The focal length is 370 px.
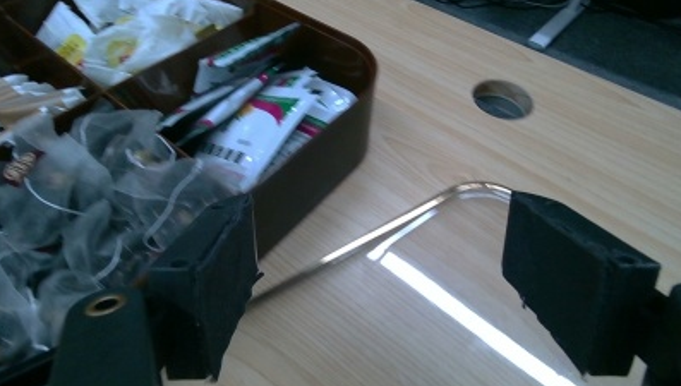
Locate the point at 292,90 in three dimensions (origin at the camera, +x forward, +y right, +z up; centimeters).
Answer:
(23.2, -3.0, 6.4)

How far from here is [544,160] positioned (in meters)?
0.266

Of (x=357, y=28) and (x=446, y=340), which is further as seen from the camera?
(x=357, y=28)

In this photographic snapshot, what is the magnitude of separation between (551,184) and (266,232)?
0.637 feet

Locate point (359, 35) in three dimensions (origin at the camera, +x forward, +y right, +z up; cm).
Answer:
(35.2, 1.8, 15.0)

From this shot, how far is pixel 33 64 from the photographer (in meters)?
0.283

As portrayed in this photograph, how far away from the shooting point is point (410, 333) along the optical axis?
0.195 meters

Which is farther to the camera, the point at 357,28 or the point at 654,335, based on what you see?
the point at 357,28

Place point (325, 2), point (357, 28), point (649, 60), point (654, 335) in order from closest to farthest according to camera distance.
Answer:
point (654, 335) → point (357, 28) → point (325, 2) → point (649, 60)

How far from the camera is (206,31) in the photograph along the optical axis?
0.925 feet

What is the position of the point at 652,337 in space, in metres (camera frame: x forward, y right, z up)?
(0.062, 0.053, -0.024)

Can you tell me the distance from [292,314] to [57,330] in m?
0.100

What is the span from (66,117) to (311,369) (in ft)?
0.627

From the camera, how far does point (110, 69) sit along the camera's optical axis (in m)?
0.238

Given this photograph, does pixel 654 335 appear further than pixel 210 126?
No

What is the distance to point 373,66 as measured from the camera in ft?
0.734

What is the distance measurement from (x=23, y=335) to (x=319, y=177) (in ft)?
0.474

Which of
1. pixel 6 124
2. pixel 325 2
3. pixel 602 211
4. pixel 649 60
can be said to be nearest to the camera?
pixel 6 124

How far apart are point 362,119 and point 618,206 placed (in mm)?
181

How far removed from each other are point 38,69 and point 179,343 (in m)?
0.316

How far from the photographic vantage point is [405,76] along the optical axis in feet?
1.044

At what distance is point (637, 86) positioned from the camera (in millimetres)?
1320

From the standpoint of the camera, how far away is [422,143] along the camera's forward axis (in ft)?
0.896
